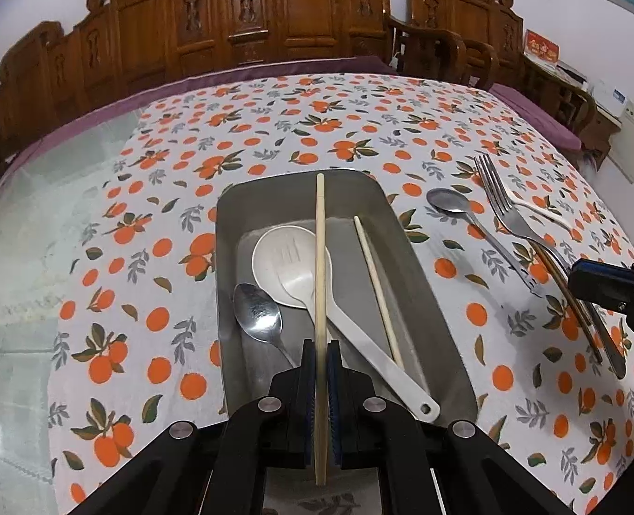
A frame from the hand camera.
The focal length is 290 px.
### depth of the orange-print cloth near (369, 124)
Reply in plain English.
The orange-print cloth near (369, 124) appears at a camera distance of 38.4 cm.

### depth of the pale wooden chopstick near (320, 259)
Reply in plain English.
The pale wooden chopstick near (320, 259) appears at a camera distance of 15.6 cm.

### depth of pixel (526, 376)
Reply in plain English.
Pixel (526, 376) appears at a camera distance of 17.0 cm.

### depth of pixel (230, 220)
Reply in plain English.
Pixel (230, 220) appears at a camera distance of 21.4 cm.

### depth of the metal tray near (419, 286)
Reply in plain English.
The metal tray near (419, 286) appears at a camera distance of 17.0 cm.

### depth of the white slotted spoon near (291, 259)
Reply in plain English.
The white slotted spoon near (291, 259) appears at a camera distance of 20.5 cm.

